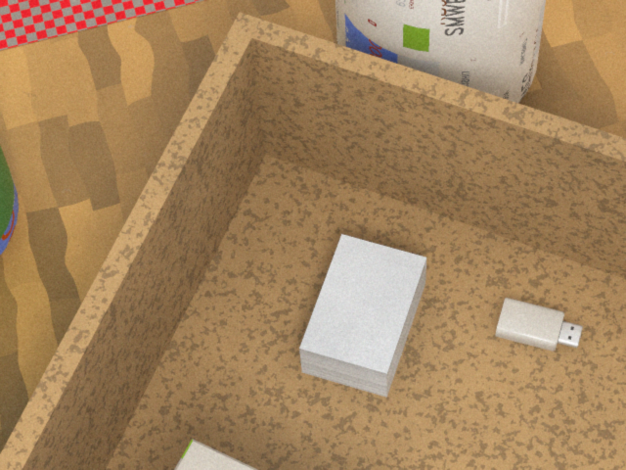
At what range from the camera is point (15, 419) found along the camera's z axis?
22.58 inches

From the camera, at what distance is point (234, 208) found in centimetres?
60.0

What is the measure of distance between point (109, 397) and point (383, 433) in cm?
9.2

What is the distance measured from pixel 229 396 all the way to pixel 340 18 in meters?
0.137

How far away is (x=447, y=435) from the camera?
22.08 inches

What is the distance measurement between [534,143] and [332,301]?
0.086 meters

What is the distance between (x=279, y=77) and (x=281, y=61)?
0.010m

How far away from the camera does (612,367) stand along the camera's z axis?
0.570m

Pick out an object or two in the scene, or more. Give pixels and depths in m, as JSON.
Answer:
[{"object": "plug", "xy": [536, 325], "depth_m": 0.572}]

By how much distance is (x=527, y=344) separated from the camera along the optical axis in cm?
57.3

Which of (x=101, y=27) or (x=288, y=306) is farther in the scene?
(x=101, y=27)

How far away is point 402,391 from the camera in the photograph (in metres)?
0.569

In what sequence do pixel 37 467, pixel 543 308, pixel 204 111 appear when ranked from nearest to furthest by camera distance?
pixel 37 467
pixel 204 111
pixel 543 308

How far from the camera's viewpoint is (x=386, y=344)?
0.557 m

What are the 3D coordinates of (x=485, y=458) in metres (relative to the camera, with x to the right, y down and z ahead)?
(0.056, 0.073, 0.557)

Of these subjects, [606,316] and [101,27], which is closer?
[606,316]

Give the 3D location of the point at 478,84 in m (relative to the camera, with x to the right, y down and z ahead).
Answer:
(0.057, -0.052, 0.590)

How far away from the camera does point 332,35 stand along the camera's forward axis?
645 mm
